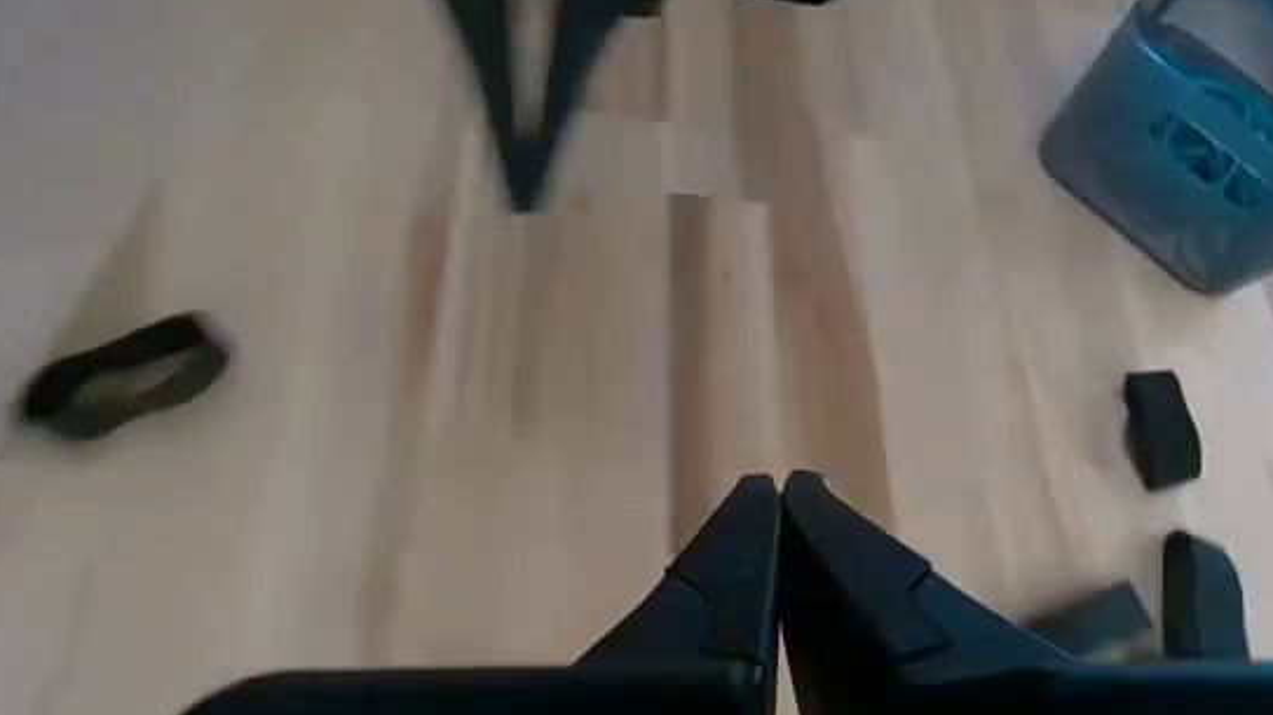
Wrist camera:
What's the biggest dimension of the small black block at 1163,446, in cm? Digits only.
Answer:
4.7
